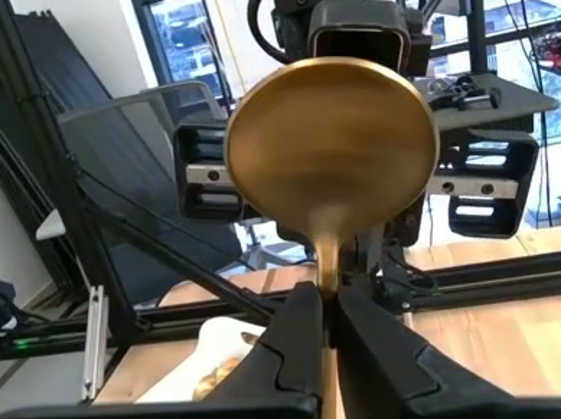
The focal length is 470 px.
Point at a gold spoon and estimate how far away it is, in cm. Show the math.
Location: (330, 131)
Edges: (272, 217), (430, 111)
Size in the image = sqrt((430 - 272)^2 + (217 - 111)^2) = 190 px
True size: about 4.0 cm
Depth = focal length * true size / size in the image = 470 * 4.0 / 190 = 9.9 cm
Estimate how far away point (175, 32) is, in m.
3.33
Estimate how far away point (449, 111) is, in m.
1.00
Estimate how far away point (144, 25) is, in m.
3.30
